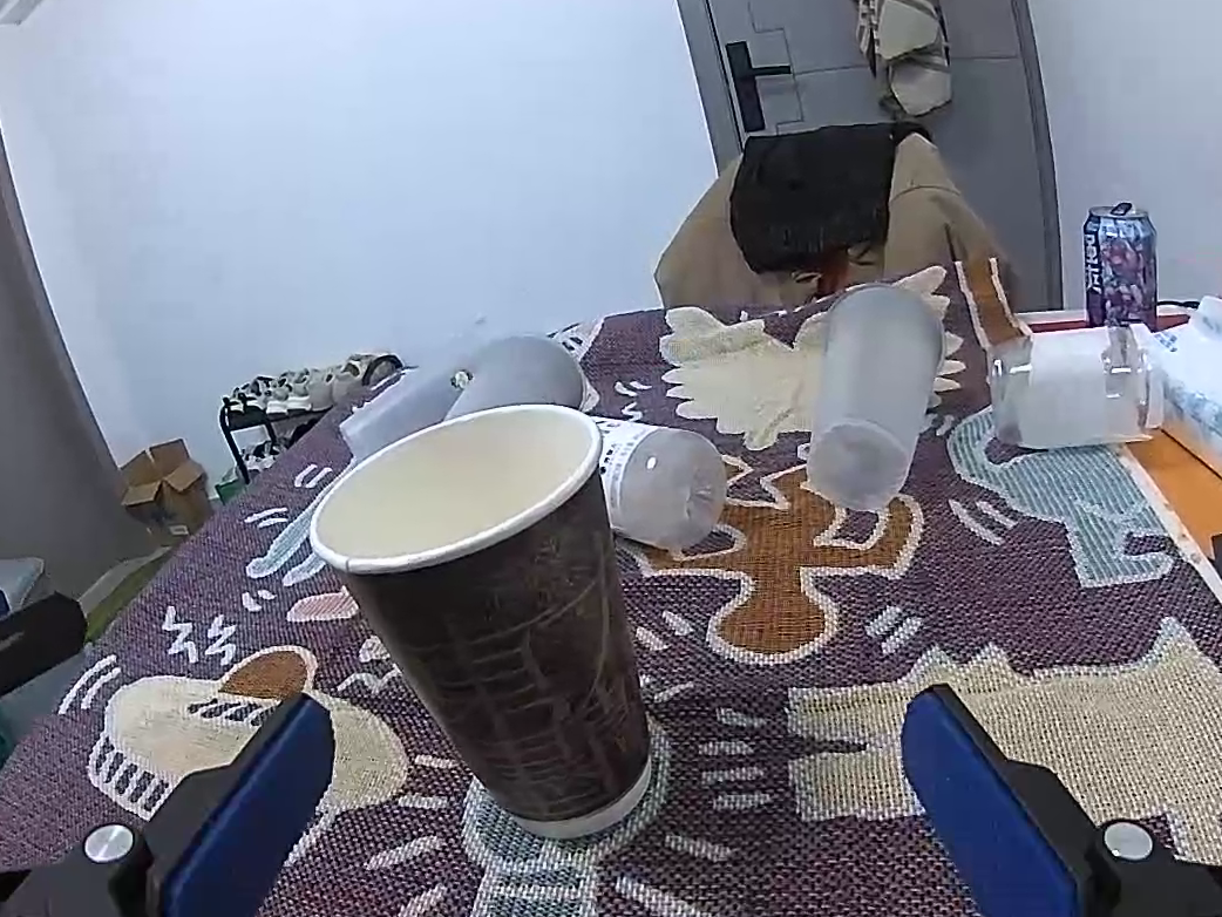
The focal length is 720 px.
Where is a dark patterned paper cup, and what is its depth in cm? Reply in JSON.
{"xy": [468, 558], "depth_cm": 16.6}
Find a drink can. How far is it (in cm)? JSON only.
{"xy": [1119, 235], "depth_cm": 43.1}
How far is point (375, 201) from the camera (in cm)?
189.9
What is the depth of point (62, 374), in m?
2.152
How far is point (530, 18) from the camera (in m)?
1.584
